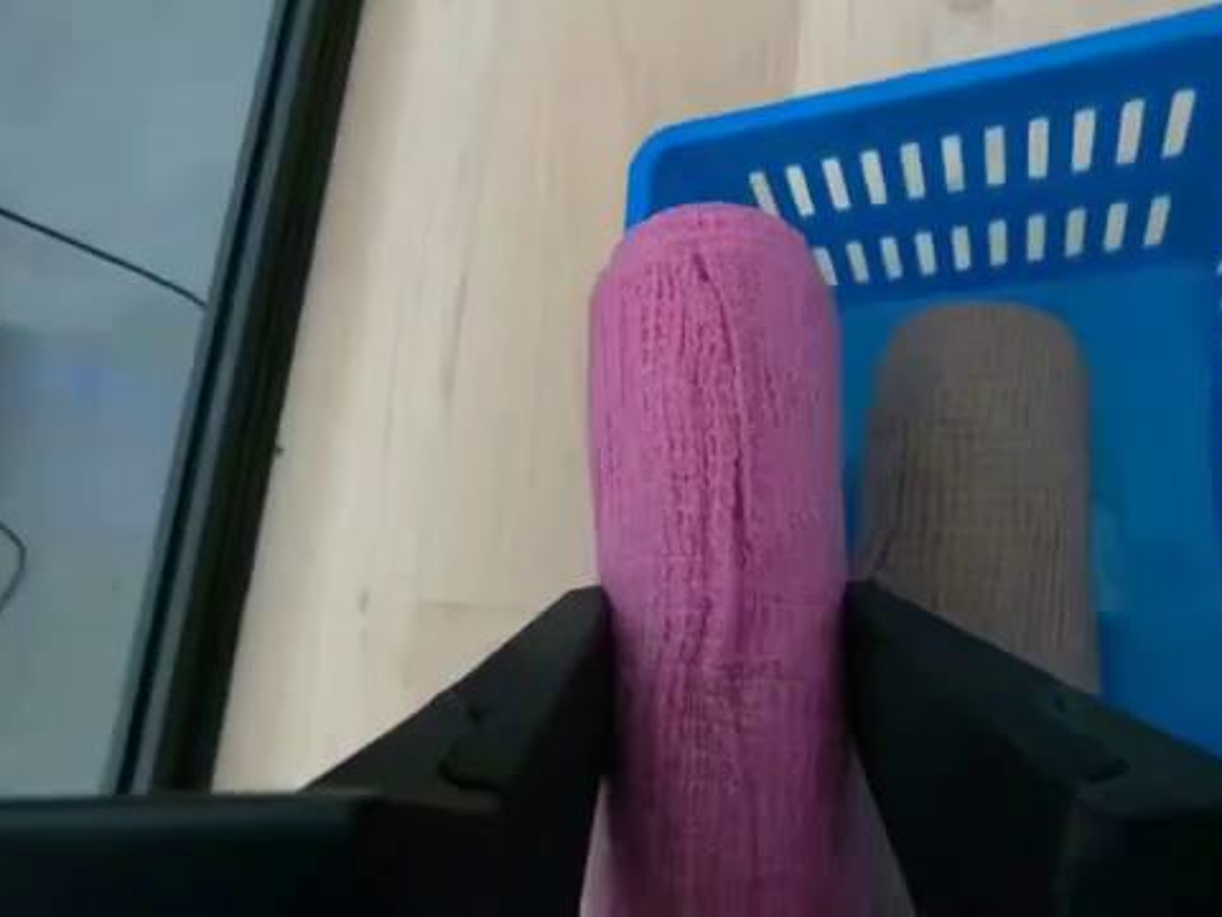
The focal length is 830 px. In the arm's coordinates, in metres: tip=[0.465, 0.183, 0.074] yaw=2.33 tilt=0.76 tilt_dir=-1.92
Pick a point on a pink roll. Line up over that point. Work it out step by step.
Pink roll: at (716, 513)
Where the gripper would land: (724, 611)
Gap right in the picture ≈ 0.006 m
Gap up in the picture ≈ 0.008 m
Picture right, in the arm's axes = (cos(yaw), sin(yaw)) = (cos(2.33), sin(2.33)) = (-0.688, 0.725)
Picture up, in the arm's axes = (-sin(yaw), cos(yaw)) = (-0.725, -0.688)
Move = gap right × picture right + gap up × picture up = 0.006 × (-0.688, 0.725) + 0.008 × (-0.725, -0.688) = (-0.010, -0.001) m
Target = tip + move = (0.465, 0.183) + (-0.010, -0.001) = (0.455, 0.182) m
Length of the move = √((-0.010)² + (-0.001)²) = 0.010 m
Lined up already (within 0.02 m)? 0.010 < 0.02, so yes
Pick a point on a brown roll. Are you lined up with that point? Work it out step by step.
Brown roll: at (978, 485)
Where the gripper would land: (724, 611)
Gap right in the picture ≈ 0.033 m
Gap up in the picture ≈ 0.021 m
Picture right, in the arm's axes = (cos(yaw), sin(yaw)) = (cos(2.33), sin(2.33)) = (-0.688, 0.725)
Picture up, in the arm's axes = (-sin(yaw), cos(yaw)) = (-0.725, -0.688)
Move = gap right × picture right + gap up × picture up = 0.033 × (-0.688, 0.725) + 0.021 × (-0.725, -0.688) = (-0.038, 0.009) m
Target = tip + move = (0.465, 0.183) + (-0.038, 0.009) = (0.427, 0.192) m
Length of the move = √((-0.038)² + 0.009²) = 0.039 m
Lined up (within 0.02 m)? 0.039 ≥ 0.02, so no
